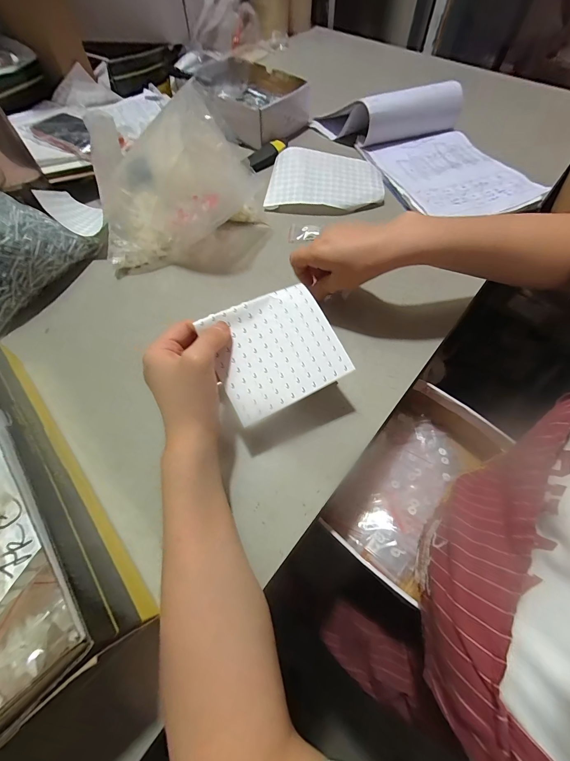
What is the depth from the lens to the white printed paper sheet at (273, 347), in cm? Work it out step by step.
Opposite edges: (218, 377), (329, 321)
Physical size across the view: about 12.5 cm
Apparent size = sqrt((329 - 218)^2 + (377 - 321)^2) = 124 px
Focal length: about 300 px
Distance from the camera = focal length * physical size / apparent size = 300 * 12.5 / 124 = 30.2 cm
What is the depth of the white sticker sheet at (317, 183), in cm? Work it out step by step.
Opposite edges: (268, 182), (385, 186)
Physical size across the view: about 19.9 cm
Apparent size = sqrt((385 - 268)^2 + (186 - 182)^2) = 117 px
Distance from the camera = focal length * physical size / apparent size = 300 * 19.9 / 117 = 51.0 cm
